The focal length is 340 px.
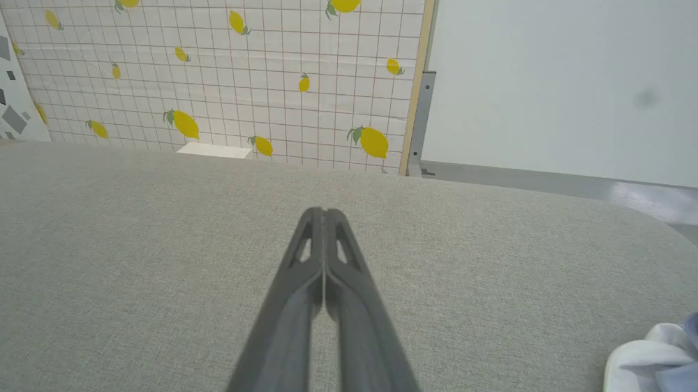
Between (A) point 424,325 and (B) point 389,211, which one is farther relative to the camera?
(B) point 389,211

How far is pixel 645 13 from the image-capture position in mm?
919

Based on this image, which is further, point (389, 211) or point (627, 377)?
point (389, 211)

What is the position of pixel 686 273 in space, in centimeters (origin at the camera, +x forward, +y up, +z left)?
(37.3, -7.8, -34.0)

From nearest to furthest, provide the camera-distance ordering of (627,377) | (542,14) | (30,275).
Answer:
(627,377)
(30,275)
(542,14)

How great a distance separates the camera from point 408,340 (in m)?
0.269

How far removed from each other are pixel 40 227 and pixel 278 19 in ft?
2.387

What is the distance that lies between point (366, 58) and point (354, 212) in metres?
0.609

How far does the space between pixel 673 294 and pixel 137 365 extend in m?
0.463

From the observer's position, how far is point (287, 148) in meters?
1.044

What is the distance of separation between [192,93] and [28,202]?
0.691 meters

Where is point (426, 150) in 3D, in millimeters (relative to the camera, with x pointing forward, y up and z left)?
(1186, 152, -257)

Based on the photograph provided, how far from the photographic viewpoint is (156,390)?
0.221 metres

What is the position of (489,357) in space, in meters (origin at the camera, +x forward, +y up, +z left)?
(0.264, -0.117, -0.101)

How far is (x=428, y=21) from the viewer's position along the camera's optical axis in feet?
2.717

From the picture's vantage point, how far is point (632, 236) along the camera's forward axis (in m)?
0.421

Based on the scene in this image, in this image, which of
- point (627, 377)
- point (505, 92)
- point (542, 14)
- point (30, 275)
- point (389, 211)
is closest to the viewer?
point (627, 377)

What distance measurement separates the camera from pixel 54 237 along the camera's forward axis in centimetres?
32.8

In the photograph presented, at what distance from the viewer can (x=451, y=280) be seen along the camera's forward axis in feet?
1.062

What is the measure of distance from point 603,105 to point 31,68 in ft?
5.835

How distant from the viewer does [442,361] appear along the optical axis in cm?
25.7

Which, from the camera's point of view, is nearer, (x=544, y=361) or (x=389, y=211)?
(x=544, y=361)

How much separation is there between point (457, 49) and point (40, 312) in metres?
1.077
